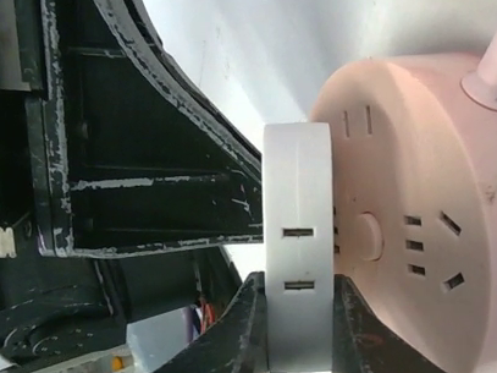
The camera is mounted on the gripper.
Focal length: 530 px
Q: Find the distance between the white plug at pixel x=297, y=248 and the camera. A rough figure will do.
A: Its depth is about 13 cm.
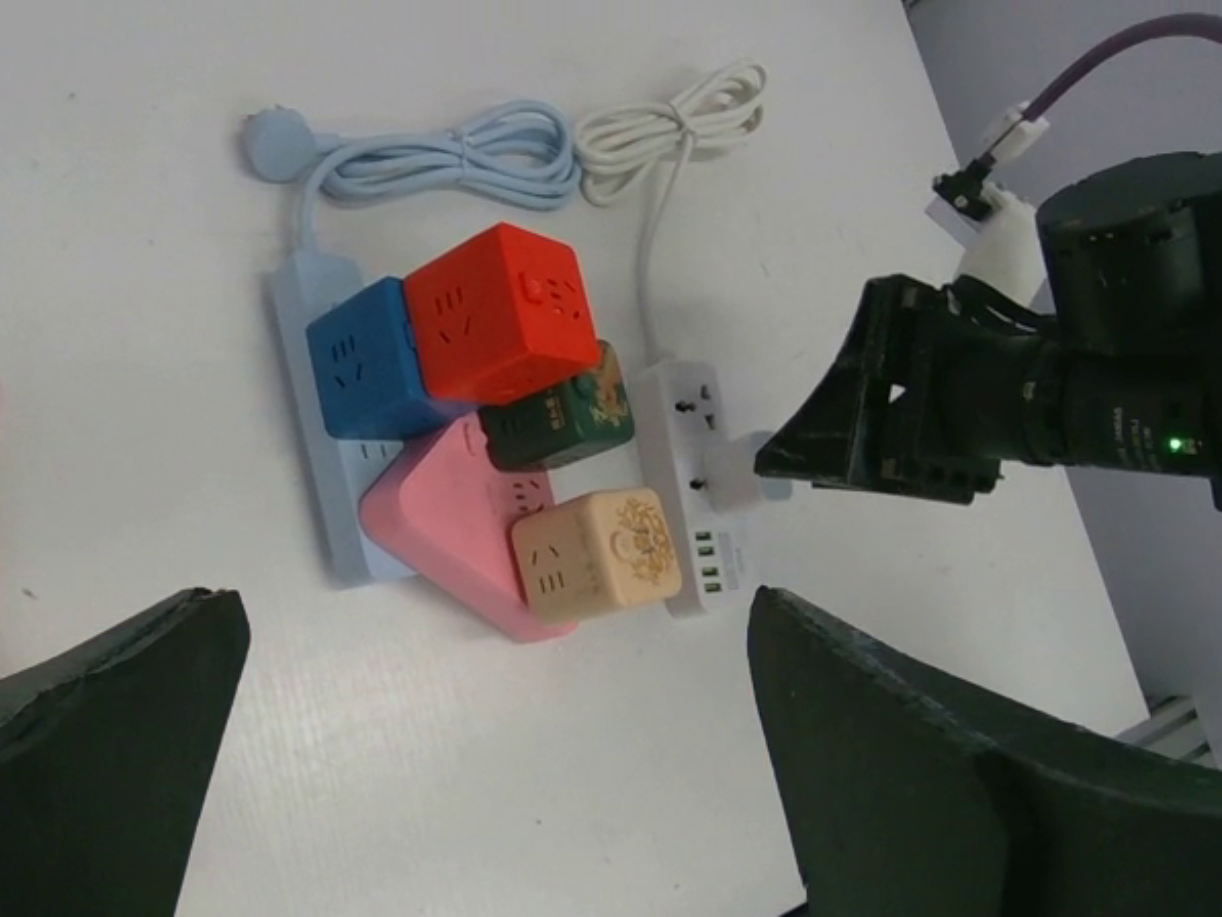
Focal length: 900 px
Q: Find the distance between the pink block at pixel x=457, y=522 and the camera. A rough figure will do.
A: Its depth is about 44 cm.
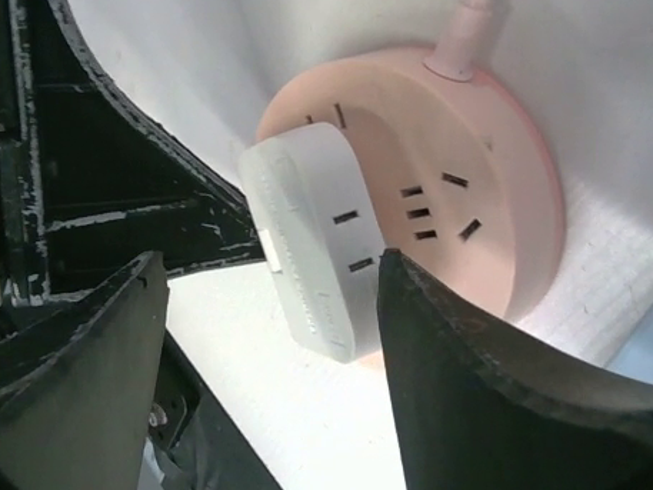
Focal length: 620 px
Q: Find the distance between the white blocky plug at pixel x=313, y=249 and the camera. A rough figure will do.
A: Its depth is about 16 cm.
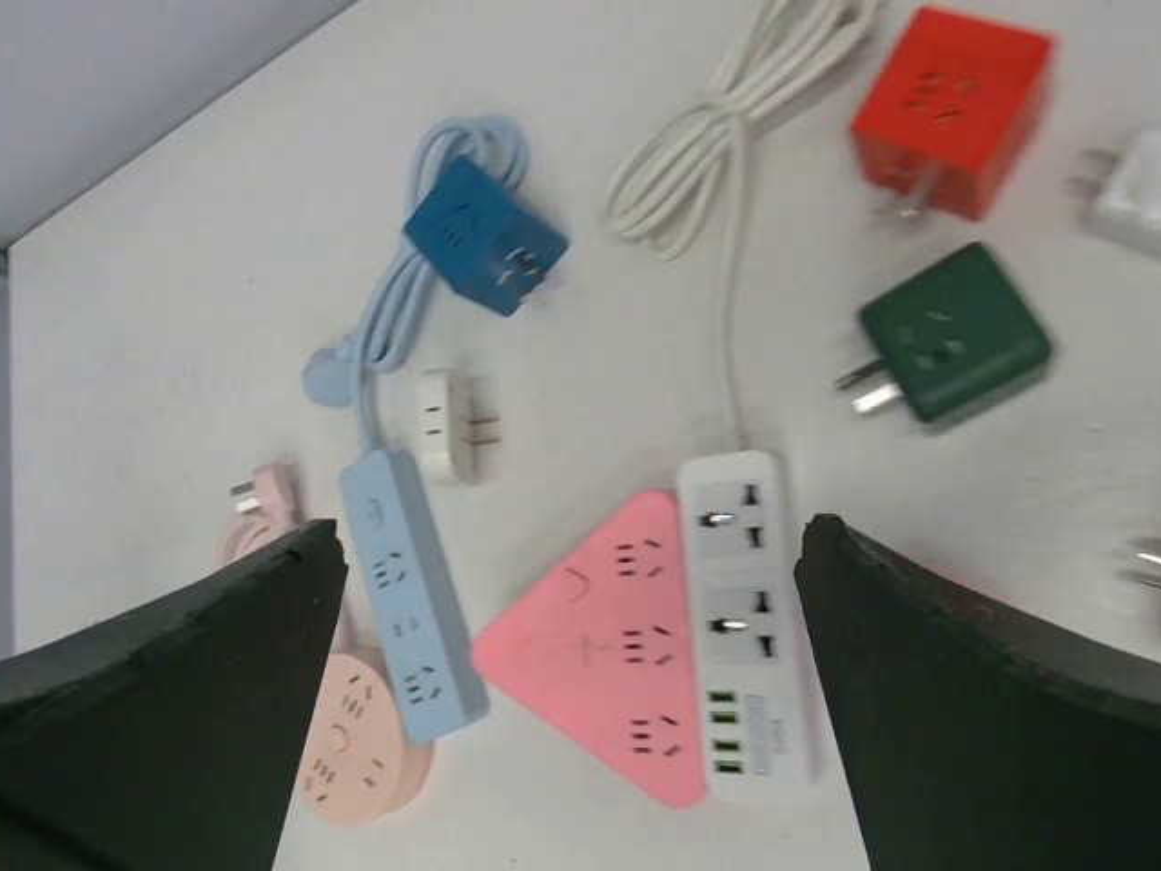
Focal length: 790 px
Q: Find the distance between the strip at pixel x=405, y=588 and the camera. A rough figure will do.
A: Its depth is about 46 cm.
